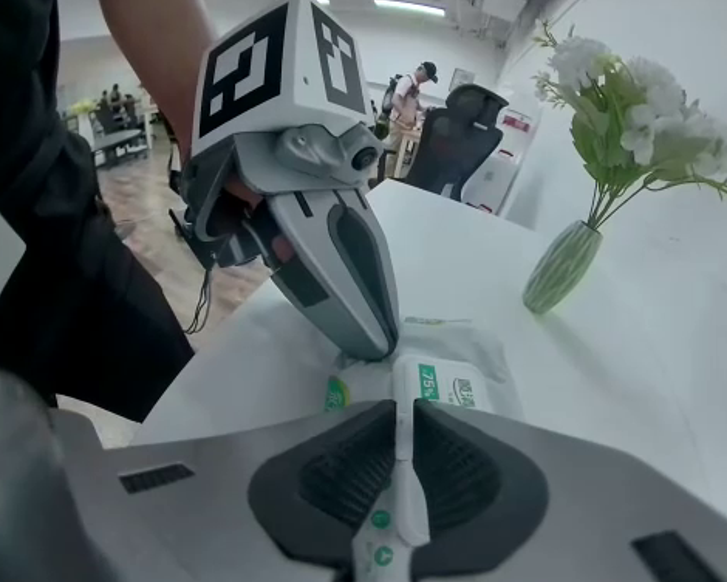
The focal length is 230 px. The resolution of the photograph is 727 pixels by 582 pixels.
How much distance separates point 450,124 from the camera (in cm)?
97.8

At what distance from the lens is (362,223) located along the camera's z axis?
0.507 feet

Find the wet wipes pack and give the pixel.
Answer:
(379, 544)

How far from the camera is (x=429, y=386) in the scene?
0.424 feet

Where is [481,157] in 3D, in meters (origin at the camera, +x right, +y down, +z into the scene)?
(0.682, -0.803, 1.147)

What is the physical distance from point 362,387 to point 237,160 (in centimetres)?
12.7

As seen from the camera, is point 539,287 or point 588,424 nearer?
point 588,424

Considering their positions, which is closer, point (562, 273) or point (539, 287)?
point (562, 273)

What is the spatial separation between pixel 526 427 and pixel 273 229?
0.138 m

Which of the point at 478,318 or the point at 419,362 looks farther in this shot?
the point at 478,318

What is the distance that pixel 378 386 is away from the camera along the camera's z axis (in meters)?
0.130

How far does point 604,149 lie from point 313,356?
0.347 m

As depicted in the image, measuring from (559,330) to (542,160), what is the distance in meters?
1.368

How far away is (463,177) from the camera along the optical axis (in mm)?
1276

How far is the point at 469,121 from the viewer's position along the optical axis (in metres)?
0.953

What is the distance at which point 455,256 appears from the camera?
0.346 meters

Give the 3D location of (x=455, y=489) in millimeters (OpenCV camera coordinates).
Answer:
(28, 67, 60)

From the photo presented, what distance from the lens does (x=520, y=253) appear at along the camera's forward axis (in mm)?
402
